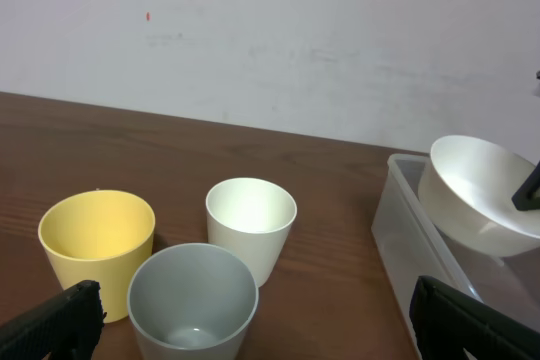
Looking at this photo directly, which side of the picture is the container near (518, 284) on, left or right? -> right
Someone sharing the camera's viewpoint is told to glance toward the yellow cup near (98, 225). With 12 o'clock straight ahead, should they glance nearer 9 o'clock or 3 o'clock? -> 9 o'clock
Suppose the photo is turned upside down. Does the yellow cup near (98, 225) end up nearer the top than the grey cup near (193, 290)? -> no
If this image were shown on a transparent display and viewed from its back, is the yellow cup near (98, 225) to the left or right of the grey cup near (193, 290)? -> right
